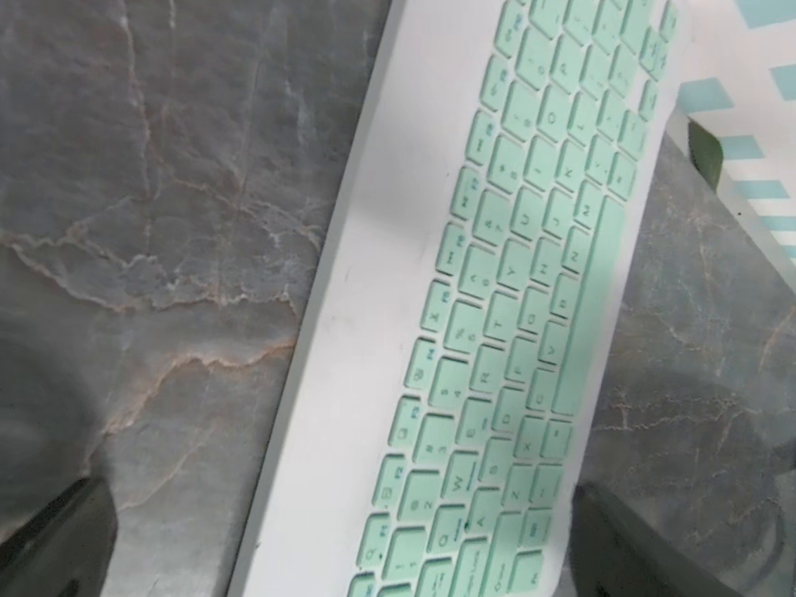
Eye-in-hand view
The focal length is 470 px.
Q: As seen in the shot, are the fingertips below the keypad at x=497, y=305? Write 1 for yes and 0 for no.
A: 1
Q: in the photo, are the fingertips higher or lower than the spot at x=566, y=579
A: higher
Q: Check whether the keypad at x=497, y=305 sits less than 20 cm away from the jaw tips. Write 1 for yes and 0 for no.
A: 1
